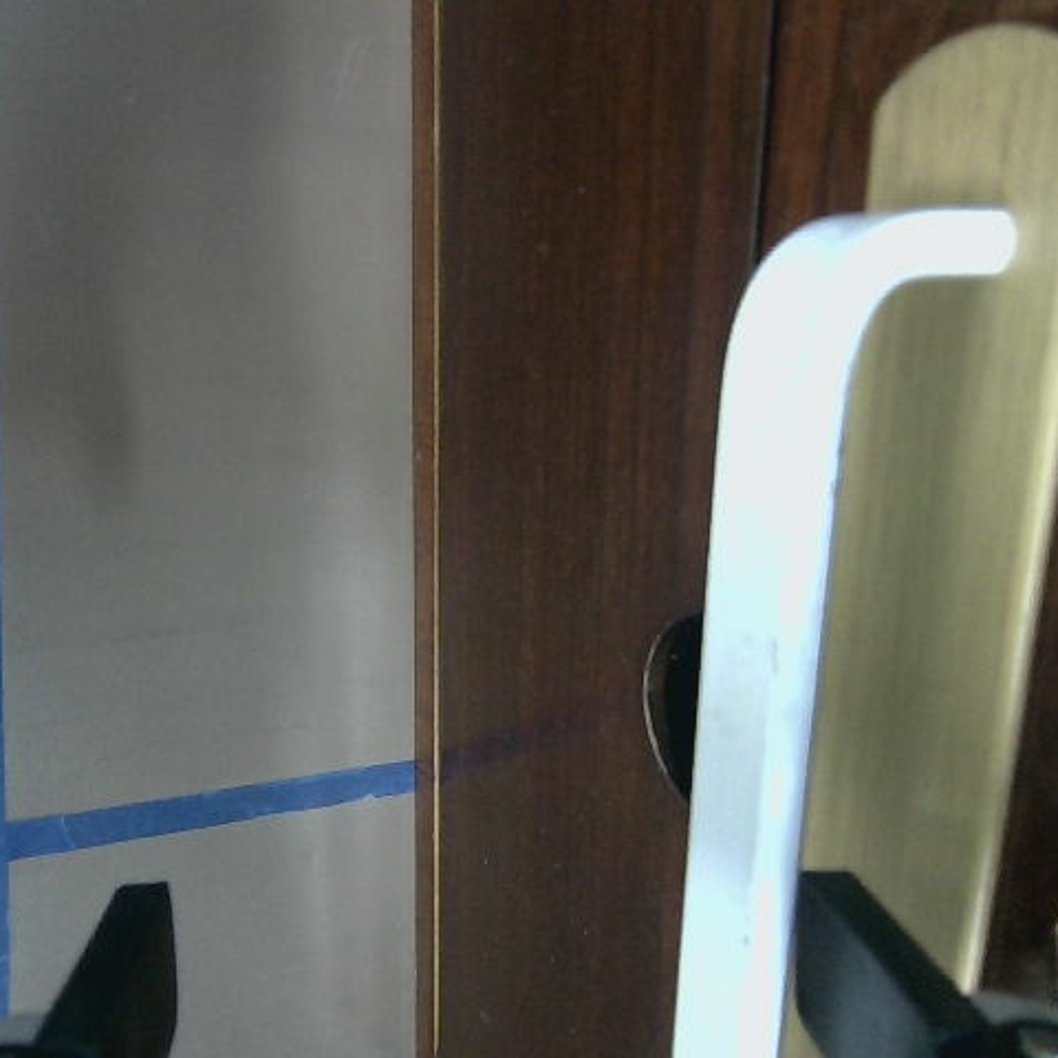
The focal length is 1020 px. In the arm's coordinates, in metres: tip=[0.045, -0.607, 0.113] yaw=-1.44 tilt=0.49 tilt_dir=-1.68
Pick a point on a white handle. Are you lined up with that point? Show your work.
White handle: at (816, 292)
Going straight down, the gripper lands at: (243, 676)
Error right in the image ≈ 0.017 m
Error up in the image ≈ 0.092 m
Image right, in the arm's axes = (cos(yaw), sin(yaw)) = (cos(-1.44), sin(-1.44)) = (0.130, -0.991)
Image up, in the arm's axes = (-sin(yaw), cos(yaw)) = (0.991, 0.130)
Move = error right × image right + error up × image up = 0.017 × (0.130, -0.991) + 0.092 × (0.991, 0.130) = (0.093, -0.005) m
New position = tip + move = (0.045, -0.607) + (0.093, -0.005) = (0.138, -0.612) m
Length of the move = √(0.093² + (-0.005)²) = 0.093 m
Lined up (within 0.02 m)? 0.093 ≥ 0.02, so no
